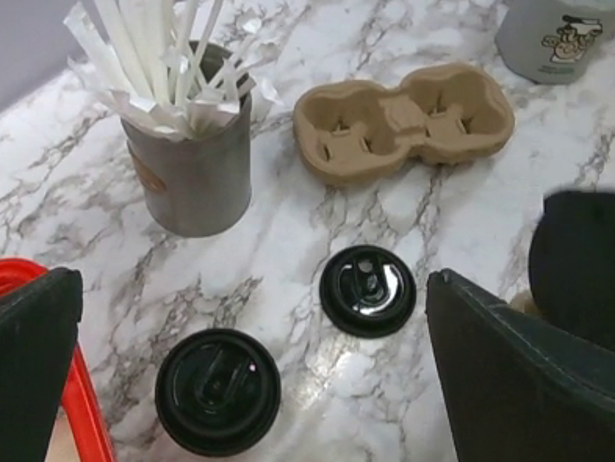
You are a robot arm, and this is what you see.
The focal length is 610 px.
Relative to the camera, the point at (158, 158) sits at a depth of 18.7 inches.
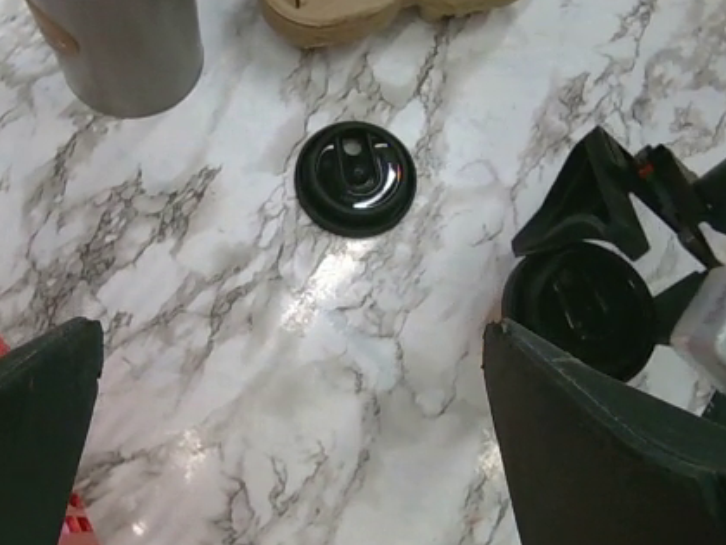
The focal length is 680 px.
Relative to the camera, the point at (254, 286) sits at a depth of 18.4 inches.
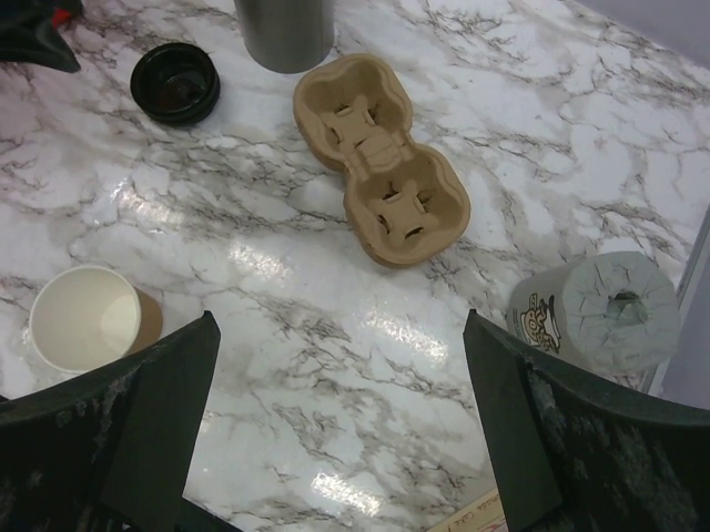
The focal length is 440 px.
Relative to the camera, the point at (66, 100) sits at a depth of 18.8 inches.
